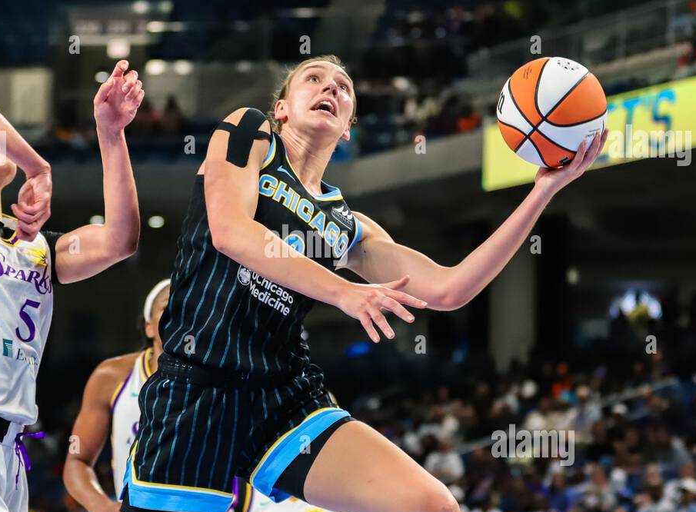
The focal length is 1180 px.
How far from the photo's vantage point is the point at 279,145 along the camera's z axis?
12.5 ft

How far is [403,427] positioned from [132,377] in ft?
31.2

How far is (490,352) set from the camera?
1768cm

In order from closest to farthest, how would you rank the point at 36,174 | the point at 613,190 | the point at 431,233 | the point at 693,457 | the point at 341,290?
the point at 341,290 → the point at 36,174 → the point at 693,457 → the point at 613,190 → the point at 431,233

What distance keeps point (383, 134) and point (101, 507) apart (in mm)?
11687

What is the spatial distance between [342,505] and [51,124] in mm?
13408

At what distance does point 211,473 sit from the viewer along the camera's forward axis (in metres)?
3.50

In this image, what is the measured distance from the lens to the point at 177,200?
16820 millimetres

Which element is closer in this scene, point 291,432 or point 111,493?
point 291,432

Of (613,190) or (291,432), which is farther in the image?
(613,190)

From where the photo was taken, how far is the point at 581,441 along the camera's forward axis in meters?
12.3

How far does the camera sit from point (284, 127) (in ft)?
13.1

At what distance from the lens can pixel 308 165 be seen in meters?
3.91

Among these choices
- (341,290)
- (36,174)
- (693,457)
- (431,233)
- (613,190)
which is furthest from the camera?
(431,233)

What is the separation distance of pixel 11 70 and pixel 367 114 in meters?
4.93

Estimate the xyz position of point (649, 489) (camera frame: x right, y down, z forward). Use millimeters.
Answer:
(2652, 2055, 10434)

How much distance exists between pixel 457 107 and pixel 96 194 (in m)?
5.23

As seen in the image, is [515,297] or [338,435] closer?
[338,435]

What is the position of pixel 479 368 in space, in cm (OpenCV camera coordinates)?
(185, 159, 1664)

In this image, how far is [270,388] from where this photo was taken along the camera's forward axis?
3619mm

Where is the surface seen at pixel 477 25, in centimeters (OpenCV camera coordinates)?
(179, -320, 1654)

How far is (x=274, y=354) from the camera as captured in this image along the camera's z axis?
3.64 metres

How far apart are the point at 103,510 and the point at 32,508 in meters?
9.19
